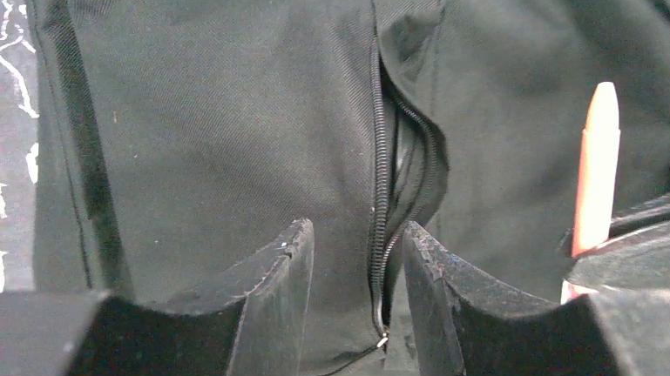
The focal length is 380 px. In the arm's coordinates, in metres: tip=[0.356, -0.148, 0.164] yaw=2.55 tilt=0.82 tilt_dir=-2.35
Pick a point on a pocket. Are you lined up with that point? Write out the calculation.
Pocket: at (240, 85)
Where the gripper would land, going straight down: (337, 206)
Error right in the image ≈ -0.052 m
Error up in the image ≈ 0.066 m
Image right, in the arm's axes = (cos(yaw), sin(yaw)) = (cos(2.55), sin(2.55)) = (-0.830, 0.558)
Image up, in the arm's axes = (-sin(yaw), cos(yaw)) = (-0.558, -0.830)
Move = error right × image right + error up × image up = -0.052 × (-0.830, 0.558) + 0.066 × (-0.558, -0.830) = (0.006, -0.084) m
Goal = tip + move = (0.356, -0.148) + (0.006, -0.084) = (0.362, -0.232) m
Length of the move = √(0.006² + (-0.084)²) = 0.084 m
Lined up (within 0.02 m)? 0.084 ≥ 0.02, so no
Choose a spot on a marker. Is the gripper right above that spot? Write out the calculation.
Marker: at (601, 133)
Where the gripper would land, going straight down: (337, 206)
Error right in the image ≈ 0.079 m
Error up in the image ≈ 0.036 m
Image right, in the arm's axes = (cos(yaw), sin(yaw)) = (cos(2.55), sin(2.55)) = (-0.830, 0.558)
Image up, in the arm's axes = (-sin(yaw), cos(yaw)) = (-0.558, -0.830)
Move = error right × image right + error up × image up = 0.079 × (-0.830, 0.558) + 0.036 × (-0.558, -0.830) = (-0.086, 0.014) m
Goal = tip + move = (0.356, -0.148) + (-0.086, 0.014) = (0.270, -0.134) m
Length of the move = √((-0.086)² + 0.014²) = 0.087 m
Lined up (within 0.02 m)? 0.087 ≥ 0.02, so no
